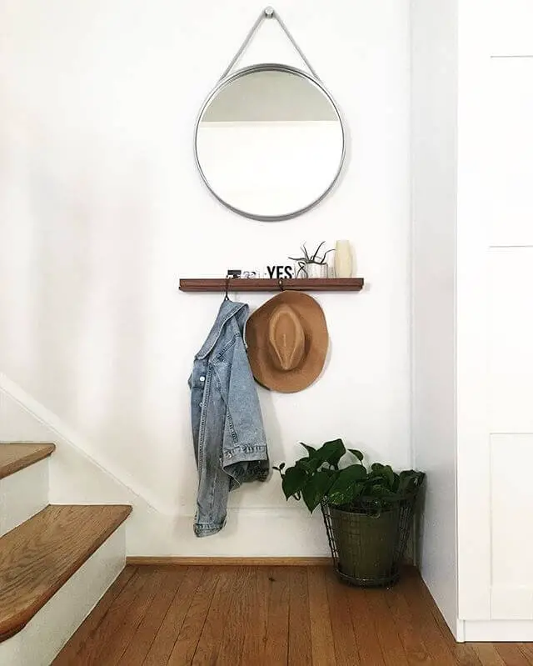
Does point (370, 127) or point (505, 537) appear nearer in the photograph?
point (505, 537)

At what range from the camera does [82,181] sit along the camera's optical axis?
2.33 m

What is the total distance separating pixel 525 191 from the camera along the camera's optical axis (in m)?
1.70

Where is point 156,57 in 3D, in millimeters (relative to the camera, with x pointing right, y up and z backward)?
(-389, 978, -2328)

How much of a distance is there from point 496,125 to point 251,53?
1.00 m

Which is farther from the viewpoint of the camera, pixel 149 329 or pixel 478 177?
pixel 149 329

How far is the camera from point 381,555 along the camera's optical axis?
202 centimetres

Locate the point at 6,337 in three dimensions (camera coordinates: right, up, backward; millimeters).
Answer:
(-920, -15, -2320)

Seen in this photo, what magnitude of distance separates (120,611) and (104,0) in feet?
6.69

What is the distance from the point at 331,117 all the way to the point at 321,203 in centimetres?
29

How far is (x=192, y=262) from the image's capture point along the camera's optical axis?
90.8 inches

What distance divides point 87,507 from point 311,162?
1422mm

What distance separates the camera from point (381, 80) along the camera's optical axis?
2.31m

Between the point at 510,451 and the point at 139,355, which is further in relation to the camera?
the point at 139,355

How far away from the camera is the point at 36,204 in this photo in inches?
91.8

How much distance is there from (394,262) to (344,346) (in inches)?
13.4

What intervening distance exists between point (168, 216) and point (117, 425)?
29.9 inches

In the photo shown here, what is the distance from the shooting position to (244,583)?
6.82 feet

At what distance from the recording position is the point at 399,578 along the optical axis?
6.91 ft

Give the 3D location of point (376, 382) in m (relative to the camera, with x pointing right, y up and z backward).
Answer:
(0.38, -0.17, -2.29)

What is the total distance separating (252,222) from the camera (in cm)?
230
